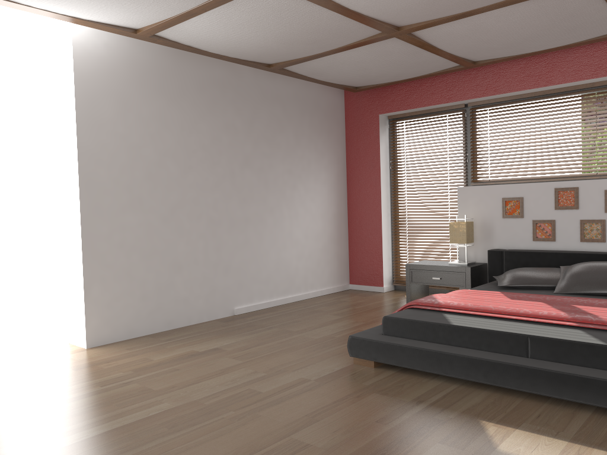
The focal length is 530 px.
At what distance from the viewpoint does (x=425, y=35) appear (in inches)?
166

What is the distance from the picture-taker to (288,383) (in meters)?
3.10

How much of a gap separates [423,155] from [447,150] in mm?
327

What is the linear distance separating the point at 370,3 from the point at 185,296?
2872 mm

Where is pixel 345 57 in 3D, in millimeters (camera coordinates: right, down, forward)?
(375, -1509, 4653)

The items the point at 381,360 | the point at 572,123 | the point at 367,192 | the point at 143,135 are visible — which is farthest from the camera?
the point at 367,192

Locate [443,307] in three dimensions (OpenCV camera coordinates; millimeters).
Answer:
(935, 532, 3507)

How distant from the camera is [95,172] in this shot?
4088mm

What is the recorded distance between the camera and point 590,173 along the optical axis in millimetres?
4901

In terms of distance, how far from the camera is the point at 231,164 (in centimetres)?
513

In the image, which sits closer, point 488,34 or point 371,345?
point 371,345

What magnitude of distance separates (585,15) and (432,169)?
2402 mm

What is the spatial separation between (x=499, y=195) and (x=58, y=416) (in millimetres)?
4248

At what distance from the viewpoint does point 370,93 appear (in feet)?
20.5

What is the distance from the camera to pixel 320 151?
615cm

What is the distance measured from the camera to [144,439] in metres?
2.38

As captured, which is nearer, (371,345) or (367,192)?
(371,345)

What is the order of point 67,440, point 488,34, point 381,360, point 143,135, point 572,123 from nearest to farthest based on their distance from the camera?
point 67,440
point 381,360
point 488,34
point 143,135
point 572,123

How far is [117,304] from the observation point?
13.9 feet

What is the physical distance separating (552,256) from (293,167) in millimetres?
2736

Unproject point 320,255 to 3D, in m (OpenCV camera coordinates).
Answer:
(0.20, 0.32, 6.15)

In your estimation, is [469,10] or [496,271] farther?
[496,271]

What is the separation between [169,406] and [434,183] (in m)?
4.11
